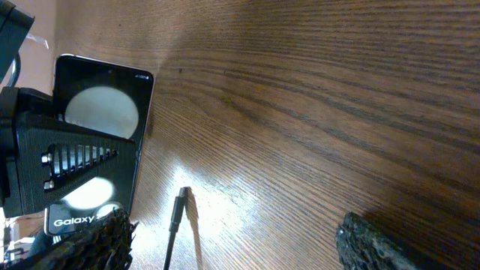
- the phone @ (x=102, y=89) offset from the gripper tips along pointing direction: 123 mm
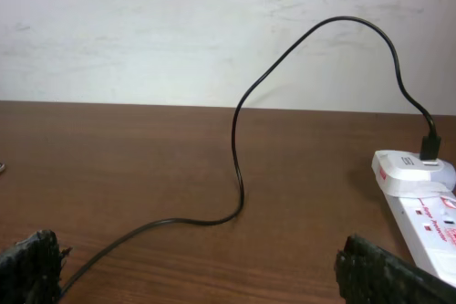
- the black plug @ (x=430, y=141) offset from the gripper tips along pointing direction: 211 mm
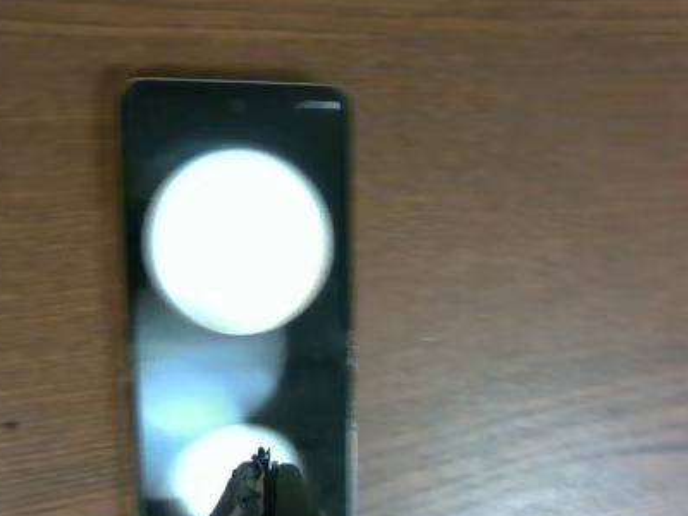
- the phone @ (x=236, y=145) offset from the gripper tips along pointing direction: 103 mm
